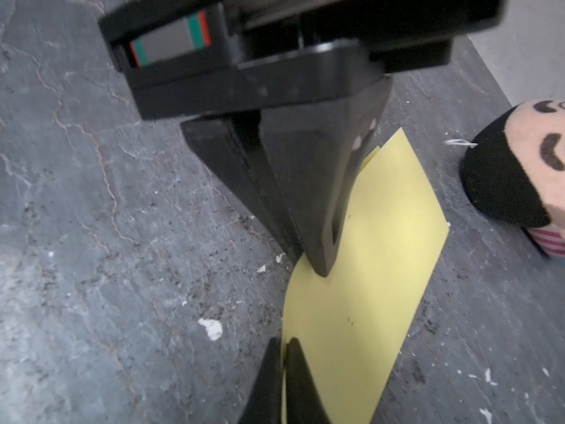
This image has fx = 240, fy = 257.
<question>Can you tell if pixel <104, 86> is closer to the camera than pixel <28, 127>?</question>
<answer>No.</answer>
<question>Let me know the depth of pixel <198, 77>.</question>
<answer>It's about 5.7 cm away.</answer>
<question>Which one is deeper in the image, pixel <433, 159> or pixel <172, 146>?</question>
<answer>Pixel <433, 159> lies farther out.</answer>
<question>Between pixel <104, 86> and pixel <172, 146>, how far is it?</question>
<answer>Close to 5.1 cm.</answer>
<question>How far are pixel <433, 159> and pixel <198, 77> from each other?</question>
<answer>Around 25.7 cm.</answer>
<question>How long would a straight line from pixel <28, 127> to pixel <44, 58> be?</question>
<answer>Estimated: 4.4 cm.</answer>
